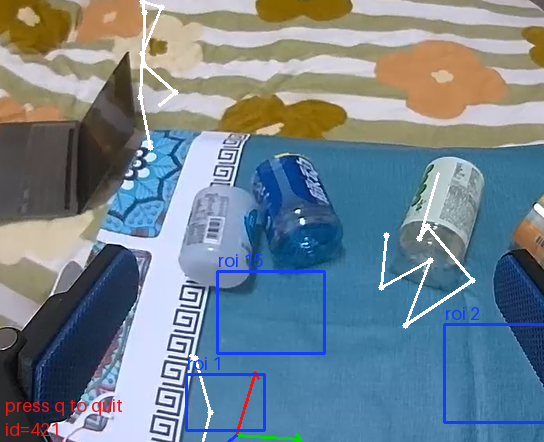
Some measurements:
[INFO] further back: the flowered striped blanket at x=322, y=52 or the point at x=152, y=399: the flowered striped blanket at x=322, y=52
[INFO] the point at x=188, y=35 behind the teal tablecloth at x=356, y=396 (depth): 26.9 in
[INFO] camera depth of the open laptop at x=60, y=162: 30.4 in
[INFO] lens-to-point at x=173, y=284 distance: 15.3 in
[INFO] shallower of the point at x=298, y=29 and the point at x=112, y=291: the point at x=112, y=291
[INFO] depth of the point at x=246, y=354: 13.6 in
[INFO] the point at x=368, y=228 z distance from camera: 16.1 in
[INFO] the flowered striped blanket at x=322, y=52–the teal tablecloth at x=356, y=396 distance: 31.1 in
